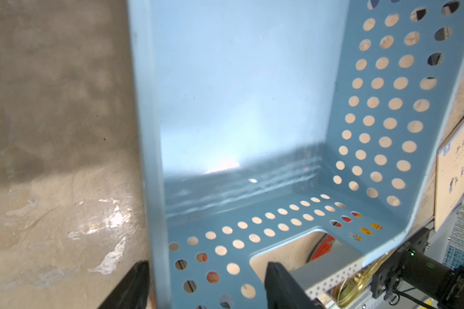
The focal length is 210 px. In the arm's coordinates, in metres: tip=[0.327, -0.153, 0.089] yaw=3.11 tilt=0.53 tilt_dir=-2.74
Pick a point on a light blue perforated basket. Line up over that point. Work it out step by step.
Light blue perforated basket: at (291, 115)
Spot straight below the gripper: (168, 206)
Error right in the picture ≈ 0.118 m
Error up in the picture ≈ 0.059 m
Picture right, in the arm's axes = (cos(yaw), sin(yaw)) = (cos(3.11), sin(3.11)) = (-1.000, 0.032)
Picture up, in the arm's axes = (-sin(yaw), cos(yaw)) = (-0.032, -1.000)
Move = error right × picture right + error up × picture up = 0.118 × (-1.000, 0.032) + 0.059 × (-0.032, -1.000) = (-0.120, -0.055) m
New position = tip + move = (0.327, -0.153) + (-0.120, -0.055) = (0.207, -0.208) m
Distance to move = √((-0.120)² + (-0.055)²) = 0.132 m
Lined up before moving (within 0.02 m)? 0.132 ≥ 0.02, so no
